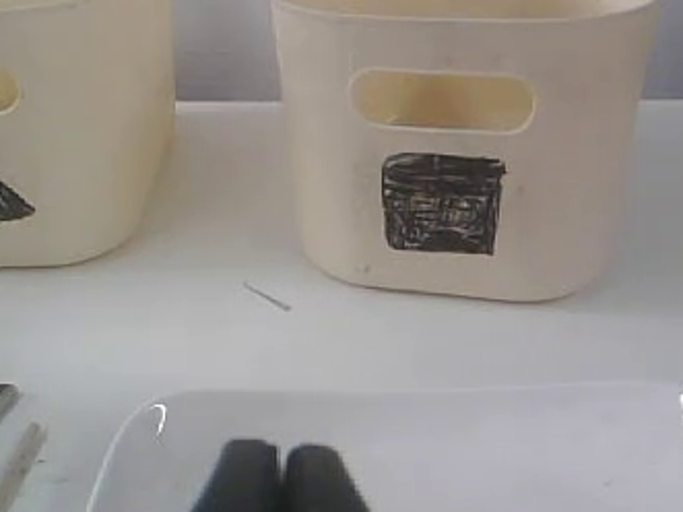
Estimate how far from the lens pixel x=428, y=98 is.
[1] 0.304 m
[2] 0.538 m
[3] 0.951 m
[2]
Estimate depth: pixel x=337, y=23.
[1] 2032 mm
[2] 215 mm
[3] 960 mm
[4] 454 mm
[4]
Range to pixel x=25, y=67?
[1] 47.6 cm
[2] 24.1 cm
[1]
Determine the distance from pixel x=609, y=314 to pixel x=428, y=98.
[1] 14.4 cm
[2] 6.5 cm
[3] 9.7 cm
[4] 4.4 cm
[1]
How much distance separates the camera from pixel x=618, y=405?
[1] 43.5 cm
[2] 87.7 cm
[1]
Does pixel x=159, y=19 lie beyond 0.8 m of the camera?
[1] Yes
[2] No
[2]
